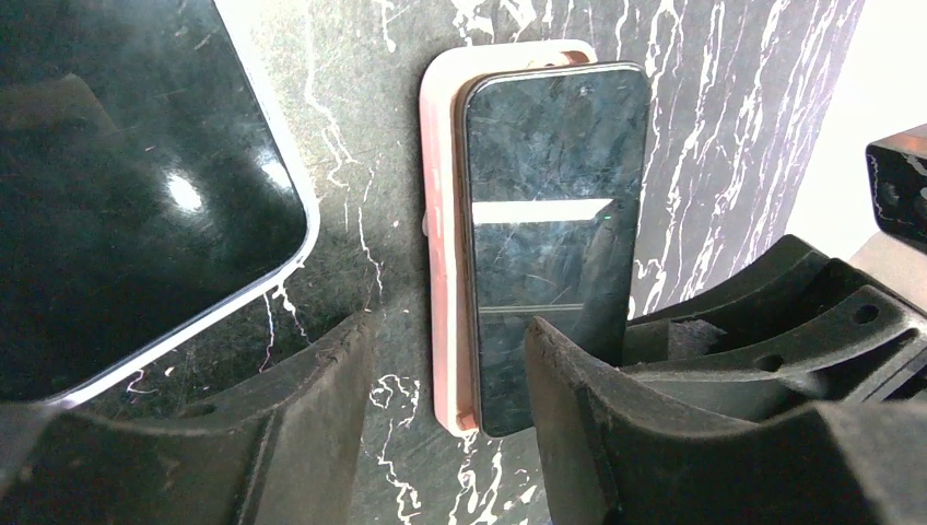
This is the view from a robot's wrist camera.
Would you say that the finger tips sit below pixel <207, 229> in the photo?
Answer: yes
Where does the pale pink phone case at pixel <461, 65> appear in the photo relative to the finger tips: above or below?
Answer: above
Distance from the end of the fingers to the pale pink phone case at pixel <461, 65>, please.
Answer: 7.7 centimetres
